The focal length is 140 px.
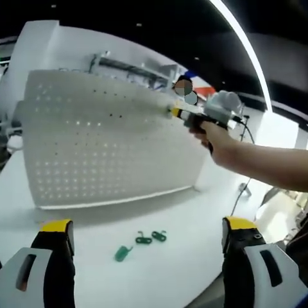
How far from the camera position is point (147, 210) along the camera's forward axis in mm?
434

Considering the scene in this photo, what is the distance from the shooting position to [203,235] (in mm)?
365

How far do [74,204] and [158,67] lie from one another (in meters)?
3.38

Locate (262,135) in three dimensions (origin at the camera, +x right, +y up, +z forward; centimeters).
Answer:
(420.4, 72.4, 398.5)

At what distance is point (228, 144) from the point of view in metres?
0.23

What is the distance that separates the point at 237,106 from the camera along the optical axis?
23.7 centimetres

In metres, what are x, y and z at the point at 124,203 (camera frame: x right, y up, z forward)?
(-0.101, -0.170, 0.436)

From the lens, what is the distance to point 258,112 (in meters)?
4.10

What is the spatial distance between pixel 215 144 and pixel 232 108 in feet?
0.28

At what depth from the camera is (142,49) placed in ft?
7.92

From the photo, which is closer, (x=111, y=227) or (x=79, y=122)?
(x=79, y=122)

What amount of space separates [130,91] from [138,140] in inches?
5.50

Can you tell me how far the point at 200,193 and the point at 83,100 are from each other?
622 mm

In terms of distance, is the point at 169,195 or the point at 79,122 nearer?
the point at 79,122

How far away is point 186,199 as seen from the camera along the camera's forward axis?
559mm

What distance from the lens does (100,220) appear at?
33.6 centimetres

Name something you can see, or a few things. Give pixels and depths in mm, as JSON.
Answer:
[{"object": "white perforated mounting plate", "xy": [106, 144], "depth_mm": 334}, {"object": "smooth white tabletop", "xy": [195, 211], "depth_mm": 484}]

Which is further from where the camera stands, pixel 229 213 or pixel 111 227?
pixel 229 213
